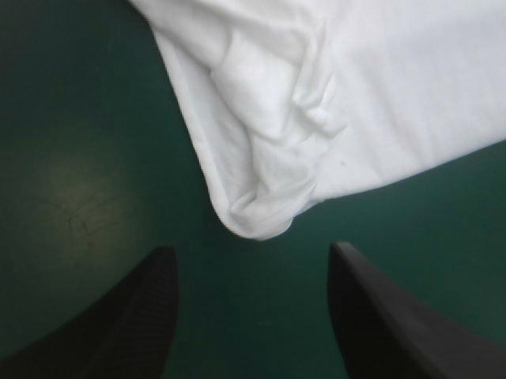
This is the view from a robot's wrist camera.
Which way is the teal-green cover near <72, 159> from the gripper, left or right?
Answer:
left
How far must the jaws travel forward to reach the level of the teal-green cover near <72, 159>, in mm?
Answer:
around 105 millimeters
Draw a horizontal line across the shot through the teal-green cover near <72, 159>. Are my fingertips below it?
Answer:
yes
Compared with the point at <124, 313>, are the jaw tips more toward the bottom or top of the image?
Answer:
top
